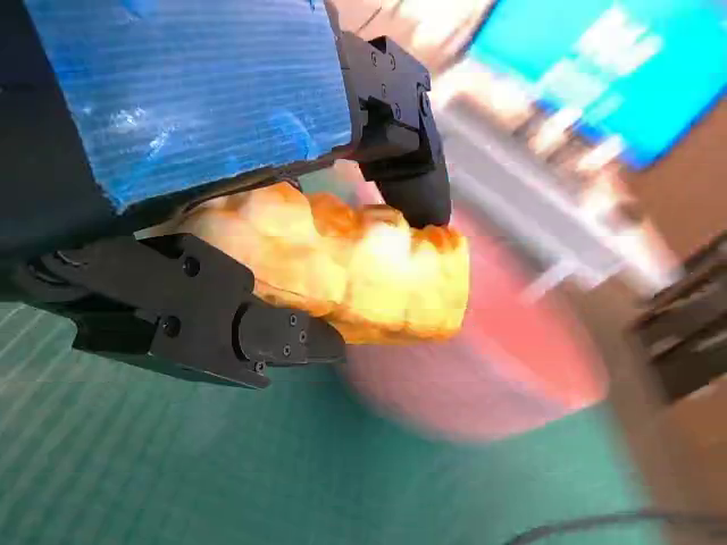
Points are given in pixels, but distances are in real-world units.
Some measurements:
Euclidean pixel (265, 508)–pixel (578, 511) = 10.0 inches
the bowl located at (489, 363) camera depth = 7.7 inches
